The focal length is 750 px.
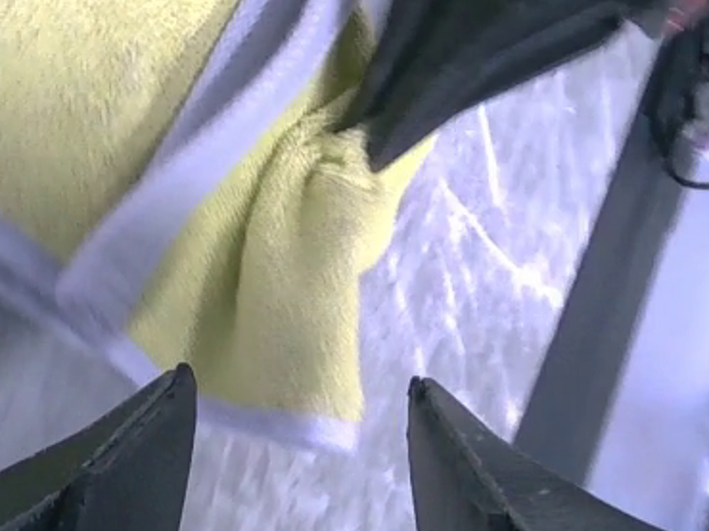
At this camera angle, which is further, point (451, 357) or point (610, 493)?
point (610, 493)

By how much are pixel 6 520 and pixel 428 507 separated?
0.070m

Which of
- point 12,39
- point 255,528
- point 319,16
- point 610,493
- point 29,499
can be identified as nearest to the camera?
point 29,499

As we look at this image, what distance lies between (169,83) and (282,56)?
0.099 ft

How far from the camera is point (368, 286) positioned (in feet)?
0.882

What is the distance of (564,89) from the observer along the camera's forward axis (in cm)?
37.7

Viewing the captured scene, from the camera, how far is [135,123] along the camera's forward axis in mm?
175

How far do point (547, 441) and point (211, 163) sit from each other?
0.993ft

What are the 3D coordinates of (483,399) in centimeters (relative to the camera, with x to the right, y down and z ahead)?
(6.1, 6.3, 35.4)

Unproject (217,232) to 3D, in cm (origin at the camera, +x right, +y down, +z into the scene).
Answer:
(-3.5, -0.8, 19.1)

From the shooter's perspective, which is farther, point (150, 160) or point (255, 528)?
point (255, 528)

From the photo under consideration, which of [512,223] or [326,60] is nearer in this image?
[326,60]

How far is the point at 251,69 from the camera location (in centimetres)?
19.5

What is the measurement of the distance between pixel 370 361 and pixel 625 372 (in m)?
0.290

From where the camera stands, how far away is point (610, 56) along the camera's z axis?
16.46 inches

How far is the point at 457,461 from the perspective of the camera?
0.099m

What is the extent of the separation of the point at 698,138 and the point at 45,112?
497 mm

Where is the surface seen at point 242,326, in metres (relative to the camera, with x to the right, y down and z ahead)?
(-0.028, 0.015, 0.187)

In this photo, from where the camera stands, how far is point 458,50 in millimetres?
172

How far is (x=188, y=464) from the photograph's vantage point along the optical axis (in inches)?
5.61

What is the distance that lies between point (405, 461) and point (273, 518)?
7.8 centimetres

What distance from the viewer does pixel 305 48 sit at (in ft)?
0.652

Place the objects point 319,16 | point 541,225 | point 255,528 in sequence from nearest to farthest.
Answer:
point 319,16, point 255,528, point 541,225
